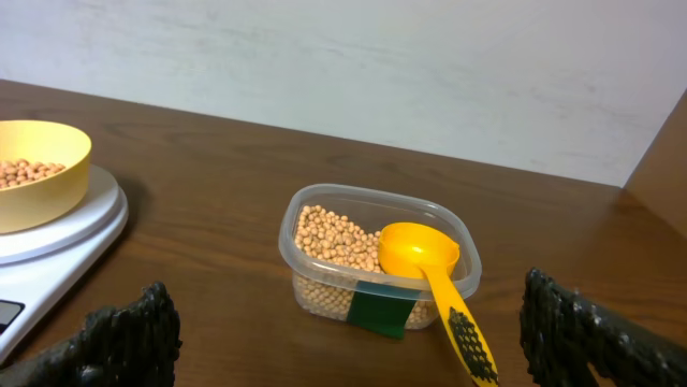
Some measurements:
Determine whether the scale at x=48, y=253 or the bowl at x=41, y=141 is closer to the gripper's fingertip. Answer: the scale
